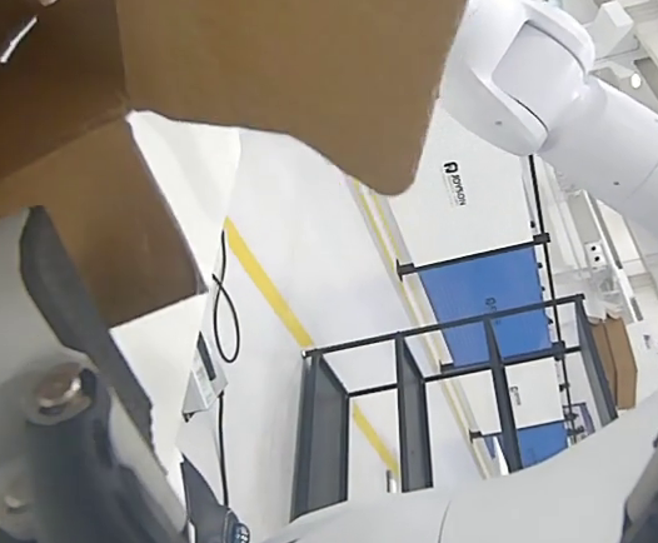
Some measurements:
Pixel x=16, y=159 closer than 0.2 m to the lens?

Yes.

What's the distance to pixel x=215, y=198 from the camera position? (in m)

0.62 m.

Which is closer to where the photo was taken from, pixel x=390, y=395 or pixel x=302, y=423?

Pixel x=302, y=423.

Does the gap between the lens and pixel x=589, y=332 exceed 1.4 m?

Yes.

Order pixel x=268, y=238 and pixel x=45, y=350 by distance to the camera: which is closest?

Pixel x=45, y=350.

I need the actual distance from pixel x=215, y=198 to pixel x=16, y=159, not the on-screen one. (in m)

0.51 m.

